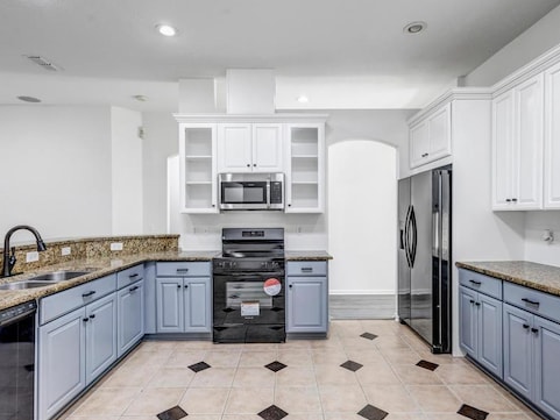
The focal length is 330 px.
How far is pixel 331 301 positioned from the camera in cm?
478

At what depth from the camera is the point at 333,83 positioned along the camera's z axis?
13.1 ft

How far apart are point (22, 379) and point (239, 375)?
4.71 ft

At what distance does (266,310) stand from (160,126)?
352 cm

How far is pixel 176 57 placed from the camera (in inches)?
133

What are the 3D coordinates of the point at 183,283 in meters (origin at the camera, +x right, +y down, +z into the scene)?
(-0.98, 0.75, 3.33)

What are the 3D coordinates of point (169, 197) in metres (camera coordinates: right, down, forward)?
(-1.75, -0.20, 5.27)

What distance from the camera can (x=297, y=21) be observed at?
2745 mm

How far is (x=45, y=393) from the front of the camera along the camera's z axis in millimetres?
1959

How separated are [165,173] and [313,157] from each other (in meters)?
2.63

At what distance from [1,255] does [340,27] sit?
3.18 m

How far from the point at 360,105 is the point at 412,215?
2.17 meters

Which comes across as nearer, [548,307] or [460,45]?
[548,307]

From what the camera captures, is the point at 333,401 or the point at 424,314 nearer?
the point at 333,401

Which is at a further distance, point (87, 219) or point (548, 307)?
point (87, 219)

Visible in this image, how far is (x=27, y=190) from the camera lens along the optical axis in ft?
15.8

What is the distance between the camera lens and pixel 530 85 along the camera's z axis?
242 centimetres

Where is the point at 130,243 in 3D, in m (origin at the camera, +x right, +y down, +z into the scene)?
(-1.68, 0.39, 3.75)

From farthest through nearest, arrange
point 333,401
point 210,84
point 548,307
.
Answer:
point 210,84 > point 333,401 > point 548,307

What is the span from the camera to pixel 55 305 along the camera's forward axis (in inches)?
80.9

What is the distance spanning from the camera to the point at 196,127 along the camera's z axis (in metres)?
3.65

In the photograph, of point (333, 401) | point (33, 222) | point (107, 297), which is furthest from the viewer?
point (33, 222)

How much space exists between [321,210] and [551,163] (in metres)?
2.01
